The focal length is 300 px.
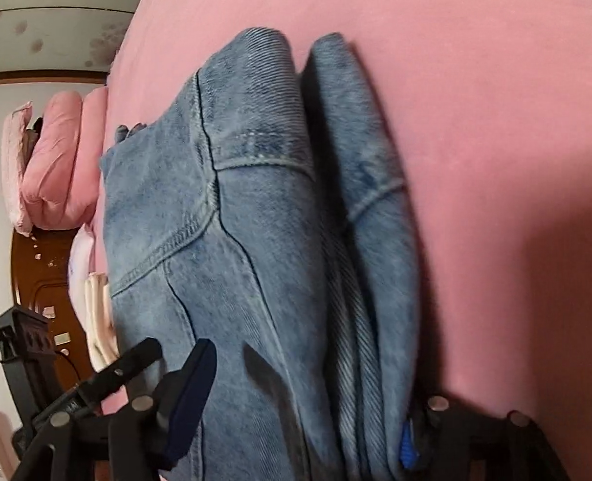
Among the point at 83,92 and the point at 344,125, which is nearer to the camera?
the point at 344,125

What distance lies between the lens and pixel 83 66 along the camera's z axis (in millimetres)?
1449

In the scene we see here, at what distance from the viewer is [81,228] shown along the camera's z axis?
1.065m

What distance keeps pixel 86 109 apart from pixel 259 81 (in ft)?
4.523

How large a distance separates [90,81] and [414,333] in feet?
7.742

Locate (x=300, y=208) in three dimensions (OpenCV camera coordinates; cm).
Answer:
(0.2, -1.0, 9.3)

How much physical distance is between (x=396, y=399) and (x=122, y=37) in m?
2.192

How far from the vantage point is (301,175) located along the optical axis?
0.094m

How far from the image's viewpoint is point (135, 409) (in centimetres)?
7.2

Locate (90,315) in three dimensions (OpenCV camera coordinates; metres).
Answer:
(-0.498, 0.171, 0.591)

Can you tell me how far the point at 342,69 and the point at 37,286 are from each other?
5.159 feet

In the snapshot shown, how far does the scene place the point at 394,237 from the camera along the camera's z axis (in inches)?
3.60

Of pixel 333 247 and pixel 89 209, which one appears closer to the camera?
pixel 333 247

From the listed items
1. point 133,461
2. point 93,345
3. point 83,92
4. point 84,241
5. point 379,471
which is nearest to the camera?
point 133,461

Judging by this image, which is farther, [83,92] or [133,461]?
[83,92]

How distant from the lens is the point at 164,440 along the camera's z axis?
2.56 inches

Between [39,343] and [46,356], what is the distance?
0.019m

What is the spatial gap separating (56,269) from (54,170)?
51.6 cm

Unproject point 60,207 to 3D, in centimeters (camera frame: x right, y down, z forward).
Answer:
(-100.3, -16.6, 99.6)

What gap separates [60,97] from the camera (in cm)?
93.1

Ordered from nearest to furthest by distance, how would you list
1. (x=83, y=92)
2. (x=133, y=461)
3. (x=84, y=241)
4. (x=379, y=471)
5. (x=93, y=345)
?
(x=133, y=461)
(x=379, y=471)
(x=93, y=345)
(x=84, y=241)
(x=83, y=92)

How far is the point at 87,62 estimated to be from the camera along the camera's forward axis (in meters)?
1.436

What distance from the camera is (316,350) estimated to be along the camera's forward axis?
9.0 centimetres
